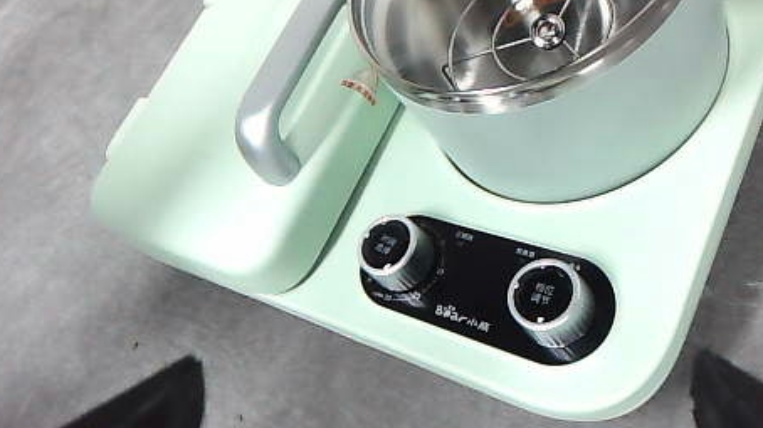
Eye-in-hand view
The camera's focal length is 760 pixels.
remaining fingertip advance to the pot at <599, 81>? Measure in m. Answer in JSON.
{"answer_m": 0.178}

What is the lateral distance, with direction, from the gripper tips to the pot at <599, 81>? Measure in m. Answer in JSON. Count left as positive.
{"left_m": -0.057}

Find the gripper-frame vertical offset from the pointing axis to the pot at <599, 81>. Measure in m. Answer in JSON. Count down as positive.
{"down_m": -0.010}

